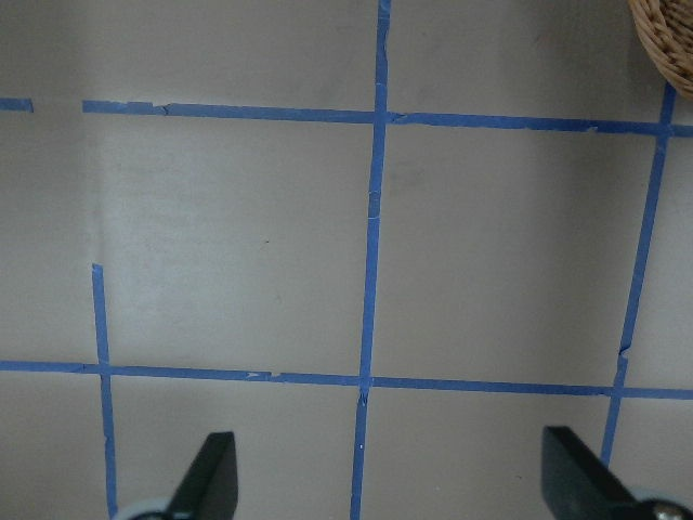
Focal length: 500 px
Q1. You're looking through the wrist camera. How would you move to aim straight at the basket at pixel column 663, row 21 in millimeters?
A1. right by 197 mm; up by 197 mm

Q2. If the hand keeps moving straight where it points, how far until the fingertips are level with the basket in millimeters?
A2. 197 mm

